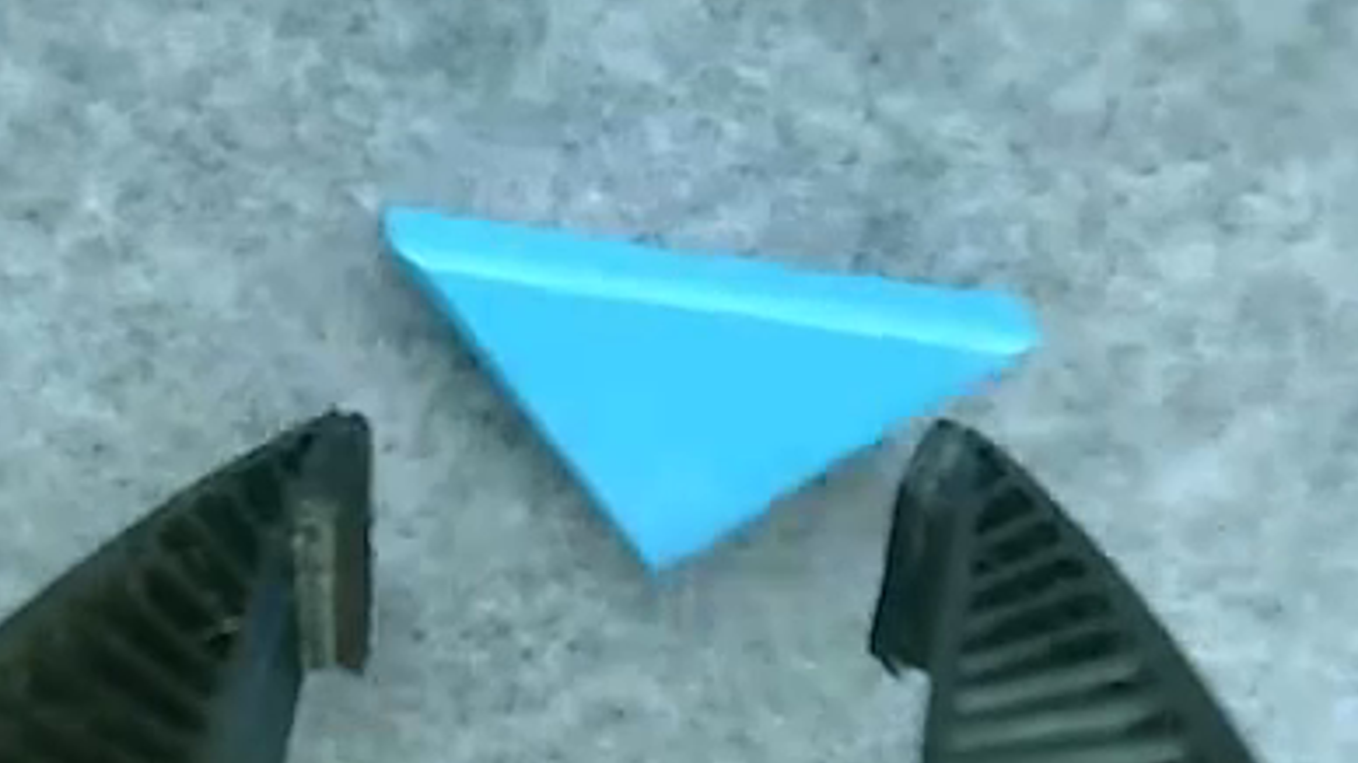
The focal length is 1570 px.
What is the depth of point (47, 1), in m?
0.11
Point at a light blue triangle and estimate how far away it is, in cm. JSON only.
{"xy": [701, 365], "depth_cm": 11.3}
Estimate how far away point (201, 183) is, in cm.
11.7
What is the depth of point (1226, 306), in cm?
12.0
